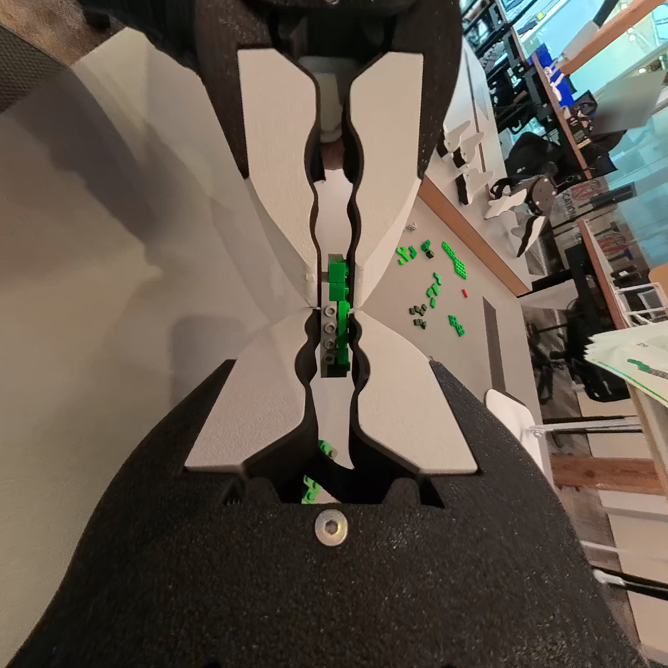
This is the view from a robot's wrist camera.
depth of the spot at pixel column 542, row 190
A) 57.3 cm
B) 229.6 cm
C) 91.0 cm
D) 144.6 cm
A) 57.3 cm

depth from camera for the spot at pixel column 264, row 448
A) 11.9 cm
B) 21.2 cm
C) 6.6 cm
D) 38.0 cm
C) 6.6 cm

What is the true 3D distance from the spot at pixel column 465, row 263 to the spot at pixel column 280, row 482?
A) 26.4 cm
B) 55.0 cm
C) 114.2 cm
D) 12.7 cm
B) 55.0 cm

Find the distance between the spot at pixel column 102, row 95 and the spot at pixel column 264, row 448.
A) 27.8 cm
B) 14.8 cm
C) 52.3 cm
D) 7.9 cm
A) 27.8 cm

